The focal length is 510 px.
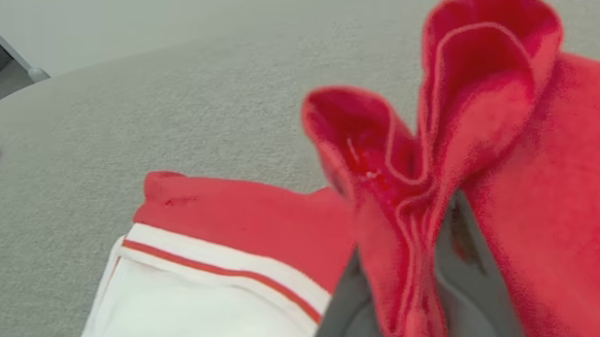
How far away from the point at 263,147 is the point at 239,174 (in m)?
0.021

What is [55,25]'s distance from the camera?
1043mm

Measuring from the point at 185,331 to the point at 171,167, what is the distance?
0.135 meters

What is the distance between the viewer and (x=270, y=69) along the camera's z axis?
0.363m

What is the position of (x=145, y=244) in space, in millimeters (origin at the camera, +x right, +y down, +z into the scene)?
(-67, 34, 247)

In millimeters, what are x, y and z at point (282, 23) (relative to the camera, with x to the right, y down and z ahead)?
(-13, -122, 435)

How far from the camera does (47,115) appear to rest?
0.512 m

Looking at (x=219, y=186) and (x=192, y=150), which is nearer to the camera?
(x=219, y=186)

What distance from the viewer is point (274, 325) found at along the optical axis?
0.188m

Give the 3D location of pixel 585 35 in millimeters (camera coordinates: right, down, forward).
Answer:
(143, -69, 231)

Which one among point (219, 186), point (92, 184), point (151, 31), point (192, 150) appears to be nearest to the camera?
point (219, 186)

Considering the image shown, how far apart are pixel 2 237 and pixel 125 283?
16.2 cm

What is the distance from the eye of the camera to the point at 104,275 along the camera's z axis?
0.256m

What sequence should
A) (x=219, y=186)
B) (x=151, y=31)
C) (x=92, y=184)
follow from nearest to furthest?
(x=219, y=186), (x=92, y=184), (x=151, y=31)

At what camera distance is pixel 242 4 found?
0.818 metres

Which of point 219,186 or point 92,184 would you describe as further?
point 92,184

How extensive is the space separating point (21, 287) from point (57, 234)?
0.035 metres

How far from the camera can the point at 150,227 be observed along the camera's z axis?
25.3 centimetres

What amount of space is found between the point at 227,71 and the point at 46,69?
89.4 centimetres

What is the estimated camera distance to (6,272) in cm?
32.6

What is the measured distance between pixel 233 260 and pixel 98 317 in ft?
0.220

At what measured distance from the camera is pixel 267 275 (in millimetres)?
202
